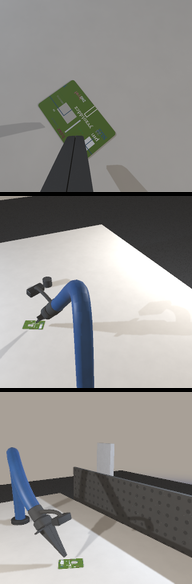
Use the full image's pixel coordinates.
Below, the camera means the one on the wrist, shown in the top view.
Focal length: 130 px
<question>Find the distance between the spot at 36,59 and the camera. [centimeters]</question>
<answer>17.5 centimeters</answer>
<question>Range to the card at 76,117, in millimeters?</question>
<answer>156 millimeters</answer>
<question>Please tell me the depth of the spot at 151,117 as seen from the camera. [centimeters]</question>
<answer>15.7 centimeters</answer>
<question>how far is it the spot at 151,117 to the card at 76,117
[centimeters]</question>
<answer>9.1 centimeters</answer>
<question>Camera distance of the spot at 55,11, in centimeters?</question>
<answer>19.6 centimeters</answer>
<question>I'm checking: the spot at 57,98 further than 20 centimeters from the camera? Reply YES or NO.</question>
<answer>NO</answer>
